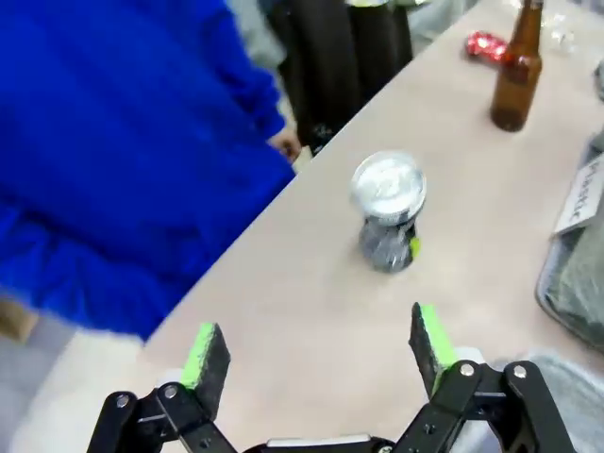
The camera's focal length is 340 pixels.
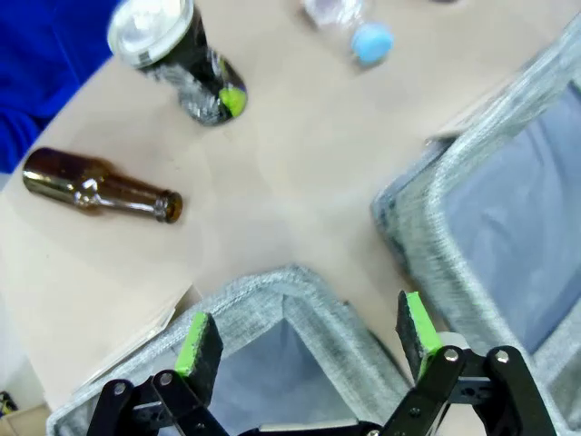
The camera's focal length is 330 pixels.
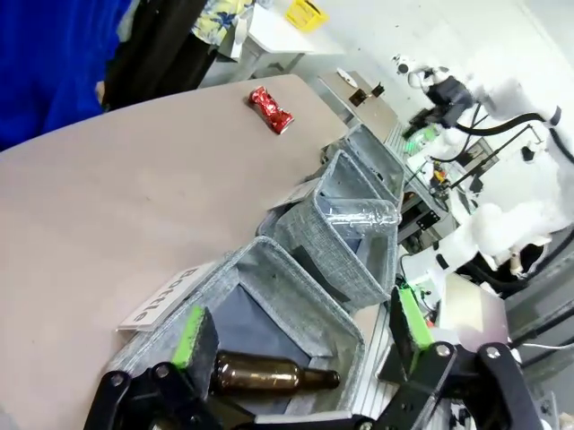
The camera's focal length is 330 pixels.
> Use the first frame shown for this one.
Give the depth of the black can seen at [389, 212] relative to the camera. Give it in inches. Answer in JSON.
{"result_in": 9.2}
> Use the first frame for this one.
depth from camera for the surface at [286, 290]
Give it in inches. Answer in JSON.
{"result_in": 14.2}
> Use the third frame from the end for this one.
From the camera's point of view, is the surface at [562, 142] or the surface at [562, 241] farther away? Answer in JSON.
{"result": "surface at [562, 142]"}
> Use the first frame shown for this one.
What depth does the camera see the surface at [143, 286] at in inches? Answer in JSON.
{"result_in": 15.1}
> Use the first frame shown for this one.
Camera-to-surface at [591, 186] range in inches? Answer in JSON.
{"result_in": 10.7}
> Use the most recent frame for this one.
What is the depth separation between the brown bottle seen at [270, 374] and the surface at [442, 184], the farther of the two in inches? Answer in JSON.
{"result_in": 71.3}
